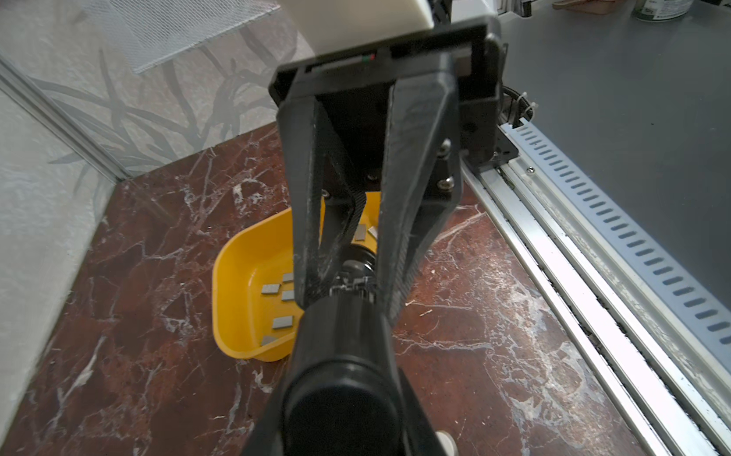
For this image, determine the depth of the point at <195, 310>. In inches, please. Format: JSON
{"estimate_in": 16.6}
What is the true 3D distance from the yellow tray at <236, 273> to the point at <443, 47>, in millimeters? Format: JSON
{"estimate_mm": 376}
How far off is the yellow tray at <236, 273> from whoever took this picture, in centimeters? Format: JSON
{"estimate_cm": 39.9}
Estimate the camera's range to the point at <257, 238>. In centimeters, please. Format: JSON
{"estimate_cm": 41.0}
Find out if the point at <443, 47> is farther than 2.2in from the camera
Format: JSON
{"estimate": true}
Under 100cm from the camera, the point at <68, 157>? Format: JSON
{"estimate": true}
